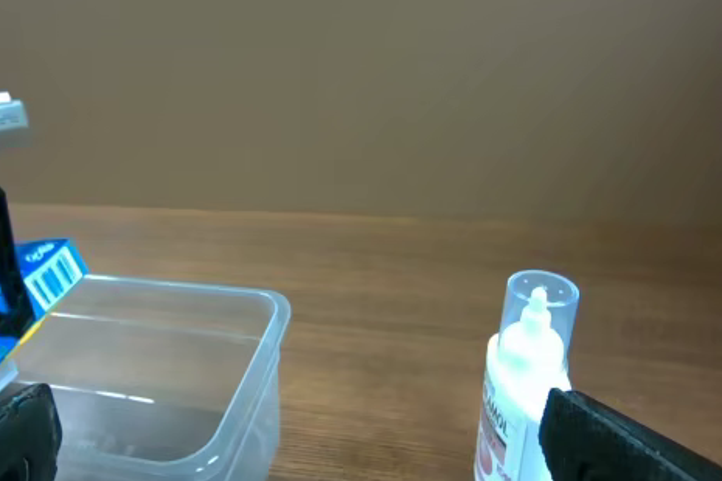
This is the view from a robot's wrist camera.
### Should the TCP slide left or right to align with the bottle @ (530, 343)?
Right

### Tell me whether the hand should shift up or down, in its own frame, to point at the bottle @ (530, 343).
Down

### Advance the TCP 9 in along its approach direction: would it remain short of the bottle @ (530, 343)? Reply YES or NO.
NO

